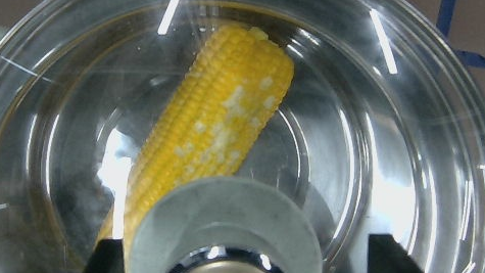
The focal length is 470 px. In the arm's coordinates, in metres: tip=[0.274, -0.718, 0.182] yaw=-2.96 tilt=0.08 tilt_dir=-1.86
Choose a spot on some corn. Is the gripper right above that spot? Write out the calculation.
Corn: pixel (234, 86)
Going straight down, the gripper lands at: (243, 252)
Offset right in the picture ≈ 0.005 m
Offset up in the picture ≈ 0.052 m
Picture right, in the arm's axes = (cos(yaw), sin(yaw)) = (cos(-2.96), sin(-2.96)) = (-0.984, -0.181)
Picture up, in the arm's axes = (-sin(yaw), cos(yaw)) = (0.181, -0.984)
Move = offset right * picture right + offset up * picture up = 0.005 * (-0.984, -0.181) + 0.052 * (0.181, -0.984) = (0.004, -0.052) m
Goal = tip + move = (0.274, -0.718) + (0.004, -0.052) = (0.278, -0.770) m
Length of the move = sqrt(0.004^2 + (-0.052)^2) = 0.052 m
Lined up (within 0.02 m)? 0.052 >= 0.02, so no
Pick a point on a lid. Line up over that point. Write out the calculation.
Lid: pixel (382, 160)
Going straight down, the gripper lands at: (243, 252)
Offset right in the picture ≈ 0.091 m
Offset up in the picture ≈ 0.007 m
Picture right, in the arm's axes = (cos(yaw), sin(yaw)) = (cos(-2.96), sin(-2.96)) = (-0.984, -0.181)
Picture up, in the arm's axes = (-sin(yaw), cos(yaw)) = (0.181, -0.984)
Move = offset right * picture right + offset up * picture up = 0.091 * (-0.984, -0.181) + 0.007 * (0.181, -0.984) = (-0.088, -0.023) m
Goal = tip + move = (0.274, -0.718) + (-0.088, -0.023) = (0.186, -0.741) m
Length of the move = sqrt((-0.088)^2 + (-0.023)^2) = 0.091 m
Lined up before the move (within 0.02 m)? 0.091 >= 0.02, so no
